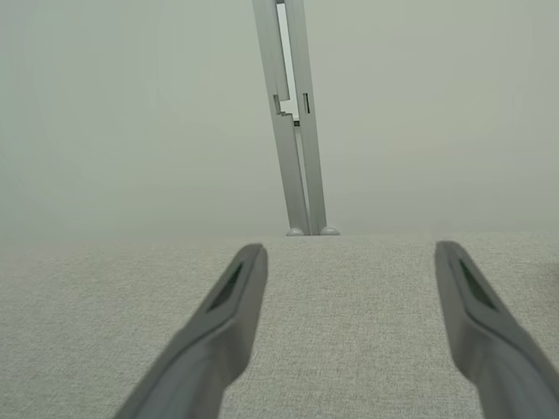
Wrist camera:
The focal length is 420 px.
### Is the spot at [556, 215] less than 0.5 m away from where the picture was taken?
No

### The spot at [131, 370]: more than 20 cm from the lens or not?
Yes

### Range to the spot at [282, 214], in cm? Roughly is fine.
87 cm

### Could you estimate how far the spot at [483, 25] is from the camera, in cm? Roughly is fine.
63 cm

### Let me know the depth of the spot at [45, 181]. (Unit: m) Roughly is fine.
0.99 m

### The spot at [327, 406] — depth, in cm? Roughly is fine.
27 cm

